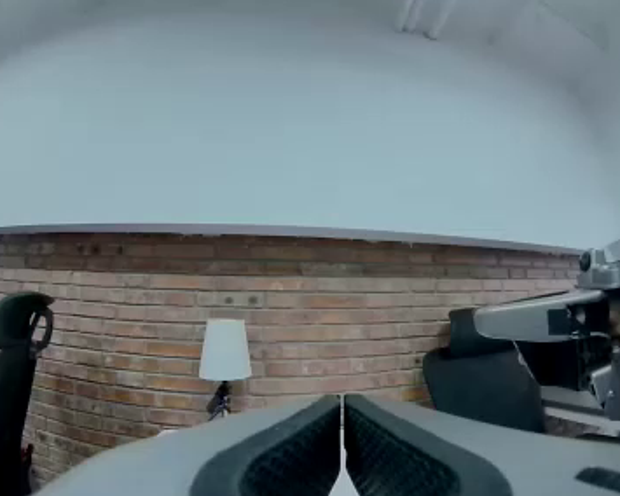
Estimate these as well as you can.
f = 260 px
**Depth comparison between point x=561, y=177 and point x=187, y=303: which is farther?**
point x=561, y=177

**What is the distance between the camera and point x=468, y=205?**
94.6cm

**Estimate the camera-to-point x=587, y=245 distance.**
97.6cm

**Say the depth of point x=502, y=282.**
101.7cm

